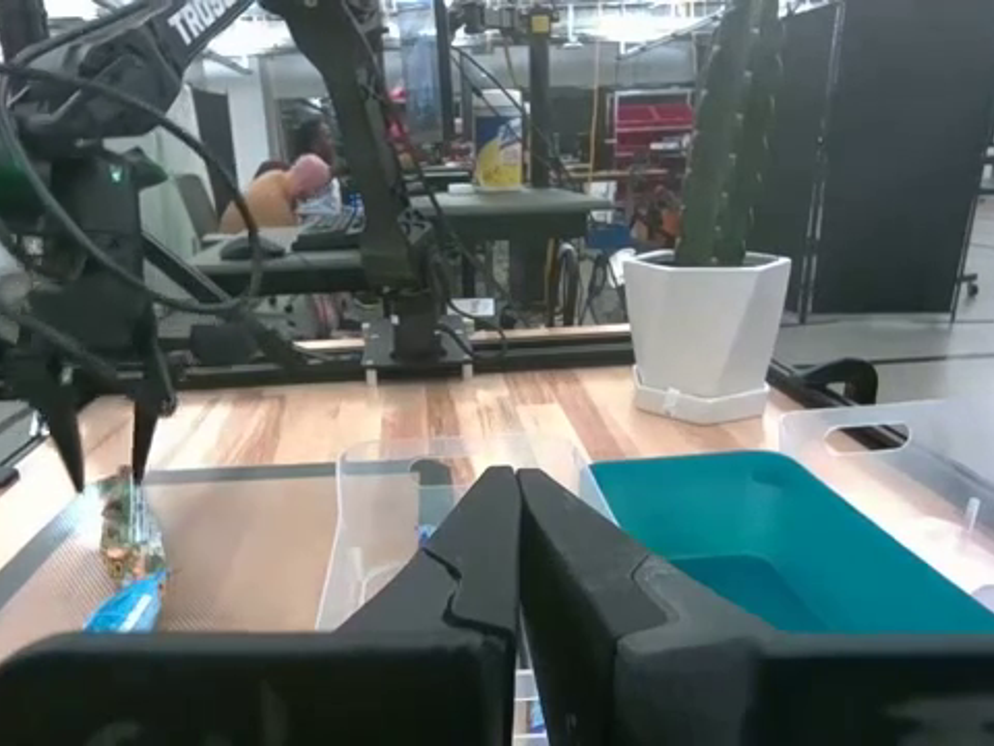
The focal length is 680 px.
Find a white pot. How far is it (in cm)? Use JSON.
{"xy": [703, 309], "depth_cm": 58.8}
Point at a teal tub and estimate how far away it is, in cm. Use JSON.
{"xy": [729, 510], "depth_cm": 40.6}
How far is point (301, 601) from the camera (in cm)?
38.8
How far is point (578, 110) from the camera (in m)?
3.173
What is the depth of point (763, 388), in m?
0.631
